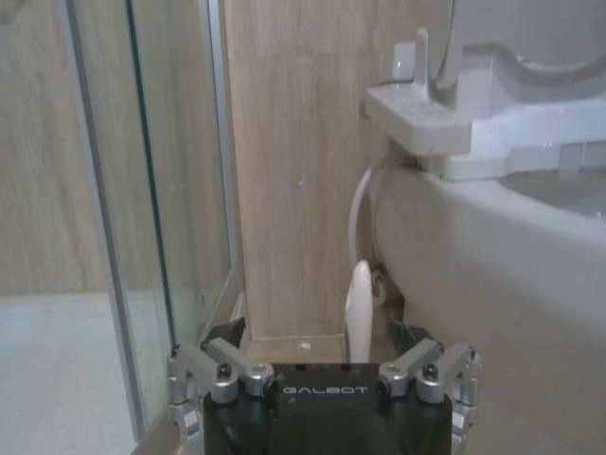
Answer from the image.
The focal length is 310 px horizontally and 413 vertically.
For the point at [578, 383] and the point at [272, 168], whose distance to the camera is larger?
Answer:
the point at [272, 168]
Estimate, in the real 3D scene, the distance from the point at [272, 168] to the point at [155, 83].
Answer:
334 mm
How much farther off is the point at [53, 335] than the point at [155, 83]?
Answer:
226 mm
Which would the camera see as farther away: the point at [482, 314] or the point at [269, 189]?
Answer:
the point at [269, 189]
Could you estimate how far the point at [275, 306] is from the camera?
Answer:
804 mm
